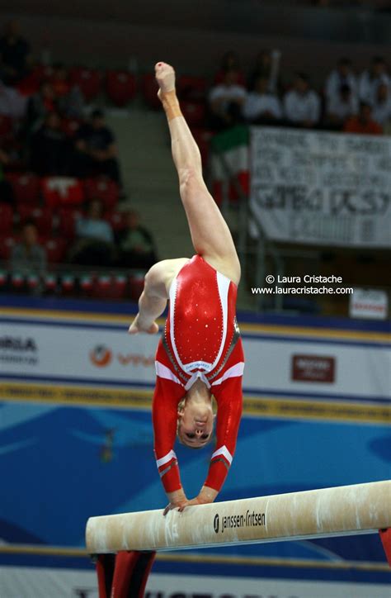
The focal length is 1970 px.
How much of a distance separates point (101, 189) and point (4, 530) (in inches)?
162

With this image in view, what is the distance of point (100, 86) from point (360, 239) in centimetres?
668

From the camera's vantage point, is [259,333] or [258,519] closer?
[258,519]

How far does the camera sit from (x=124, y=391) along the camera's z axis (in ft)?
56.1

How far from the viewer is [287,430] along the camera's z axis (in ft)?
57.3

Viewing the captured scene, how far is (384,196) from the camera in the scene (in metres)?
18.9

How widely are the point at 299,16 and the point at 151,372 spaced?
462 inches

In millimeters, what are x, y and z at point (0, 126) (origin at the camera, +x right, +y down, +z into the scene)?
(-2068, -1823, 20875)

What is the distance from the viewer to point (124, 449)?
668 inches

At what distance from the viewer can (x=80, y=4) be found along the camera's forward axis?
26656 millimetres

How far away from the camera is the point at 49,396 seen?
16859 millimetres

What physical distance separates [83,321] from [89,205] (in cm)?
189

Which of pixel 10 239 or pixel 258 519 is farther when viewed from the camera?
pixel 10 239

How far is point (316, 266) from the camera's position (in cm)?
1739

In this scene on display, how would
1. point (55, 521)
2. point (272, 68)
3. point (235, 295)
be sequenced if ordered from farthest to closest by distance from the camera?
point (272, 68)
point (55, 521)
point (235, 295)

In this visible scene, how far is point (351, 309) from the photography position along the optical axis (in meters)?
17.6

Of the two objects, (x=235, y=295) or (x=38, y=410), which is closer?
(x=235, y=295)

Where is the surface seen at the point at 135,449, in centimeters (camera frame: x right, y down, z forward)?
(-52, 130, 1698)

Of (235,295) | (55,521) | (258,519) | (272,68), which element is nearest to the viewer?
(258,519)

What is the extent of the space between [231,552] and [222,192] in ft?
11.0

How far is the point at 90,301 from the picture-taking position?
1692cm

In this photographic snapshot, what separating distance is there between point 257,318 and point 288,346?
1.43 feet

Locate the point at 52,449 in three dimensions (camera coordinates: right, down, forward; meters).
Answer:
(-1.23, 1.29, 16.86)
